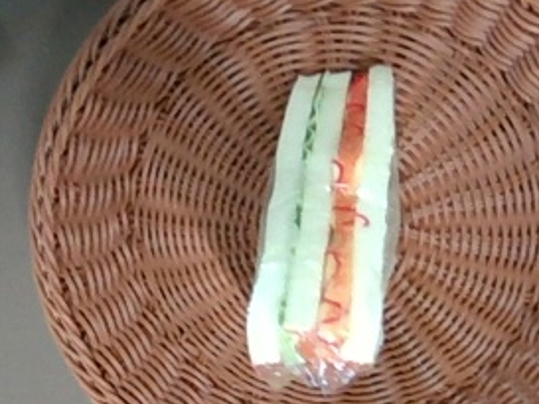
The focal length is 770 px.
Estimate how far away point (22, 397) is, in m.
0.468
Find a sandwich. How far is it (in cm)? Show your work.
Position in the image: (326, 229)
Edges: (266, 217), (395, 235)
Apparent size = sqrt((395 - 266)^2 + (235 - 217)^2) = 130 px
Physical size: about 5.4 cm
Distance = focal length * physical size / apparent size = 770 * 5.4 / 130 = 32.0 cm
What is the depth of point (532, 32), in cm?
32.7
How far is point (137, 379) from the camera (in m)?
0.408
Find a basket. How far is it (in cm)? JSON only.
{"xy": [530, 113], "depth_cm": 36.4}
